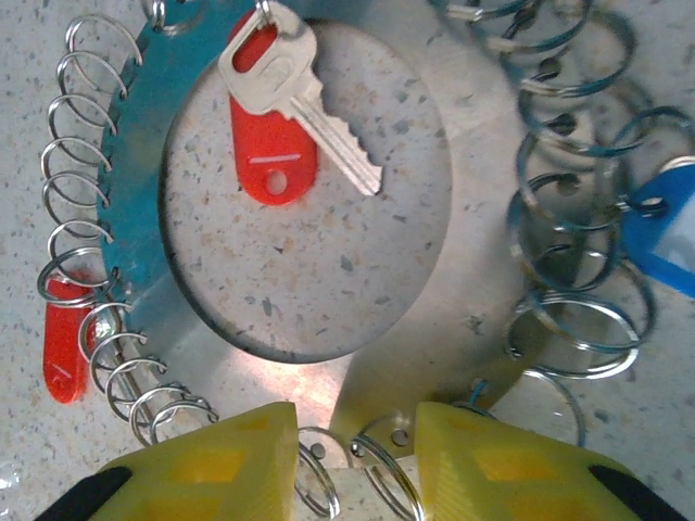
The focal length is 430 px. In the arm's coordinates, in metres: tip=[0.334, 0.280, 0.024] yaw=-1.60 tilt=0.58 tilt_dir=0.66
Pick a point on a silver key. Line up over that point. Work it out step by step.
Silver key: at (280, 84)
Spot straight below the gripper: (374, 404)
Gap right in the image ≈ -0.021 m
Gap up in the image ≈ 0.079 m
Image right, in the arm's axes = (cos(yaw), sin(yaw)) = (cos(-1.60), sin(-1.60)) = (-0.029, -1.000)
Image up, in the arm's axes = (-sin(yaw), cos(yaw)) = (1.000, -0.029)
Move = gap right × image right + gap up × image up = -0.021 × (-0.029, -1.000) + 0.079 × (1.000, -0.029) = (0.080, 0.019) m
Goal = tip + move = (0.334, 0.280) + (0.080, 0.019) = (0.414, 0.299) m
Distance to move = √(0.080² + 0.019²) = 0.082 m
Already lined up (within 0.02 m)? 0.082 ≥ 0.02, so no
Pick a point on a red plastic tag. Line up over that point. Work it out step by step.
Red plastic tag: at (274, 149)
Spot straight below the gripper: (374, 404)
Gap right in the image ≈ -0.025 m
Gap up in the image ≈ 0.063 m
Image right, in the arm's axes = (cos(yaw), sin(yaw)) = (cos(-1.60), sin(-1.60)) = (-0.029, -1.000)
Image up, in the arm's axes = (-sin(yaw), cos(yaw)) = (1.000, -0.029)
Move = gap right × image right + gap up × image up = -0.025 × (-0.029, -1.000) + 0.063 × (1.000, -0.029) = (0.064, 0.023) m
Goal = tip + move = (0.334, 0.280) + (0.064, 0.023) = (0.398, 0.303) m
Distance to move = √(0.064² + 0.023²) = 0.068 m
Already lined up (within 0.02 m)? 0.068 ≥ 0.02, so no
